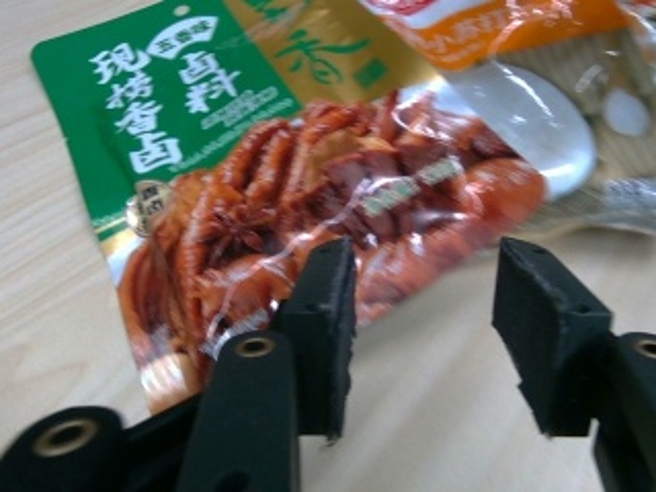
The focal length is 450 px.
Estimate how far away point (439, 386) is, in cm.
16.5
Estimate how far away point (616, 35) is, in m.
0.219
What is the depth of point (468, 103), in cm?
19.7
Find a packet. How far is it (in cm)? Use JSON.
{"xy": [259, 146], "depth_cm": 18.9}
